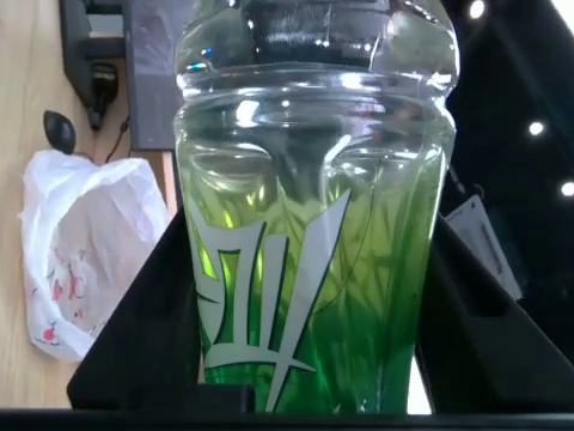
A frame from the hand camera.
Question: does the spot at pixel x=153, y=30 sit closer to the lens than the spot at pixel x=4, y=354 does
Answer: Nope

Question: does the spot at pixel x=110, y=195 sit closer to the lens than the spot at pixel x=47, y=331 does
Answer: Nope

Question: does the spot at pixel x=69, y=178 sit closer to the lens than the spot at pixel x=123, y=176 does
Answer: Yep

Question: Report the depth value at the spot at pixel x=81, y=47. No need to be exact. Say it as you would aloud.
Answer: Eighty-eight centimetres

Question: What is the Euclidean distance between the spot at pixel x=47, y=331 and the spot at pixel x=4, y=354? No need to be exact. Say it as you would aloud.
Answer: Six centimetres

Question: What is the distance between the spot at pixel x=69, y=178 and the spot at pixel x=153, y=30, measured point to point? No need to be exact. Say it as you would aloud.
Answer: Fifty-seven centimetres

